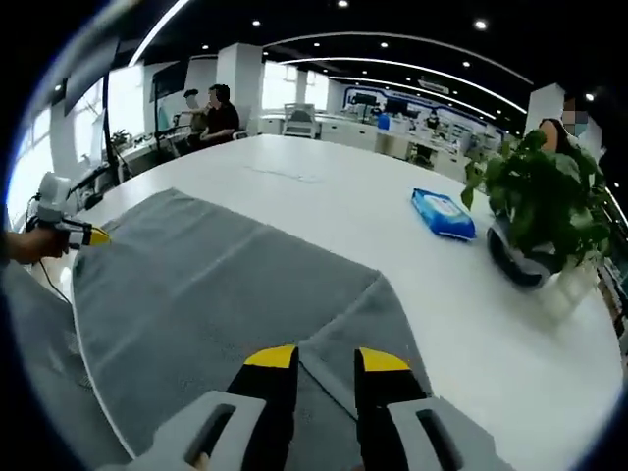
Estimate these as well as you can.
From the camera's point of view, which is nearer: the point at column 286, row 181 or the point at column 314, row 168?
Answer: point at column 286, row 181
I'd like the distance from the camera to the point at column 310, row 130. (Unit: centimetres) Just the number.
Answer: 250.1
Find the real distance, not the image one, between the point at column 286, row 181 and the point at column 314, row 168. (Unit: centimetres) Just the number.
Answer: 14.3
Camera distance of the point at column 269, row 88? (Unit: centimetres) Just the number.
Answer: 357.7
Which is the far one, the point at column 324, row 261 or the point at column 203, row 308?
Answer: point at column 324, row 261
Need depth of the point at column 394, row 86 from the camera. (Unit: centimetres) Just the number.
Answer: 415.0
